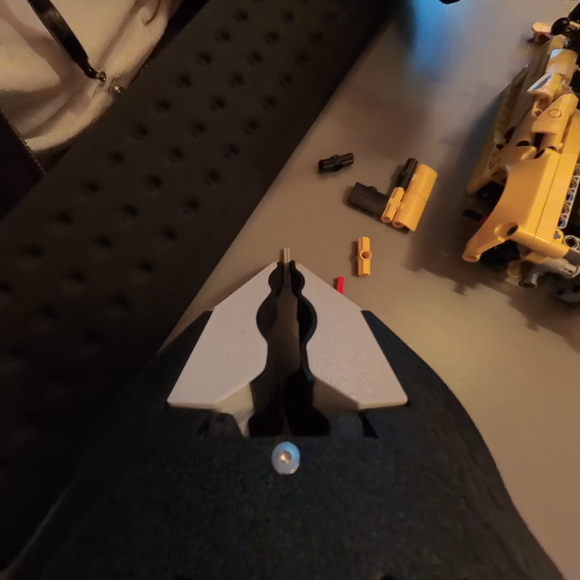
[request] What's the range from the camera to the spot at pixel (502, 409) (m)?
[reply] About 0.141 m.
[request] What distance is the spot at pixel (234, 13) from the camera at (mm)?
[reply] It's roughly 160 mm from the lens.
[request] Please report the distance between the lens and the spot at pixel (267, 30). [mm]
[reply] About 162 mm.
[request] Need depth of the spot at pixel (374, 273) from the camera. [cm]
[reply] About 15.6 cm from the camera.
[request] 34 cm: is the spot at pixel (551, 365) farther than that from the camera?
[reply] no
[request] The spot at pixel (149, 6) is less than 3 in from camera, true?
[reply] no
